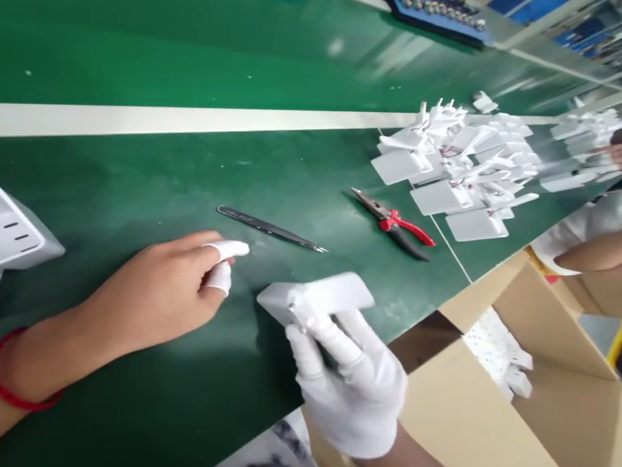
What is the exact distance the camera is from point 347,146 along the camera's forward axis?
0.381 meters

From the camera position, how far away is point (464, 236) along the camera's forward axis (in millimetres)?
470

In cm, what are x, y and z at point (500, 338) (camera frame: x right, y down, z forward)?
(57.0, 42.8, 99.2)

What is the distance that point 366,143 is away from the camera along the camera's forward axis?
1.351 ft

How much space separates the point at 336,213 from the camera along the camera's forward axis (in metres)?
0.331

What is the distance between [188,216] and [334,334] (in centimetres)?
17.1

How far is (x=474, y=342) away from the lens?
2.957 ft

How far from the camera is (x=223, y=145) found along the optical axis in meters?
0.263

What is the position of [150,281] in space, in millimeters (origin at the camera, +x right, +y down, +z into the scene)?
(-94, 38, 140)

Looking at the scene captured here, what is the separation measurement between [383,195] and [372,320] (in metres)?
0.220

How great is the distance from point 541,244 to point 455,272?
2.359ft

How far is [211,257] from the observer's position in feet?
0.555

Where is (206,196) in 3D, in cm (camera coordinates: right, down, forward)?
(-10.1, -4.7, 23.5)

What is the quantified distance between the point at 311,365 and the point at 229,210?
179 mm

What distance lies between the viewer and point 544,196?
0.809m

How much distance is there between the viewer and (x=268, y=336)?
244 millimetres

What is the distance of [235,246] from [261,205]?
0.087 m

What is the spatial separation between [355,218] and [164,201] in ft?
0.750
